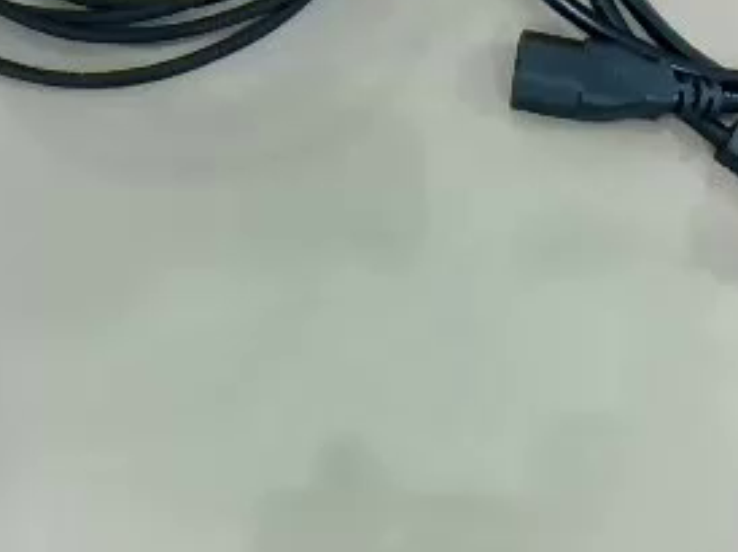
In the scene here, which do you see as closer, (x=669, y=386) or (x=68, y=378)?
(x=68, y=378)

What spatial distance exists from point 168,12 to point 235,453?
120 mm

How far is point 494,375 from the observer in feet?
0.855

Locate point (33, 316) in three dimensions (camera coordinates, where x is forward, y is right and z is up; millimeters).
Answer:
(245, -88, -10)

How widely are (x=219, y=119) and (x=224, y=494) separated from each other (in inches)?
3.96

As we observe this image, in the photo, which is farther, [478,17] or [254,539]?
[478,17]

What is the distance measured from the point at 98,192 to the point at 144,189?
0.041ft

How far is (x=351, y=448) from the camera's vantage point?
9.91 inches

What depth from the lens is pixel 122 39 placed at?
256 millimetres

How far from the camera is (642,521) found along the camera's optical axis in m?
0.260

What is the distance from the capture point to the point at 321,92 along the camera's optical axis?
26.8cm

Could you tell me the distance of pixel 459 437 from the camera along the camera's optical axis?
25.6cm

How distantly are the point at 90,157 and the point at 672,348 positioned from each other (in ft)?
0.562

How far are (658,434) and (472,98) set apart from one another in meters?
0.109

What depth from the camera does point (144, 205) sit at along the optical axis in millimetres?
255

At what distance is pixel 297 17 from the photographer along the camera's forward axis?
0.271 metres

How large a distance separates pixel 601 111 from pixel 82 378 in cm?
16.1

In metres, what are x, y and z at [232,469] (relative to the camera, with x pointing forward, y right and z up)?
(0.246, -0.035, -0.050)

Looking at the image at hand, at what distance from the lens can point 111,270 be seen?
0.251m

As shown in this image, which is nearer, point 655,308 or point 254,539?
point 254,539

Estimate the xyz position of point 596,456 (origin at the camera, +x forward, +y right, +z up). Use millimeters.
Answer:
(261, 63, -50)
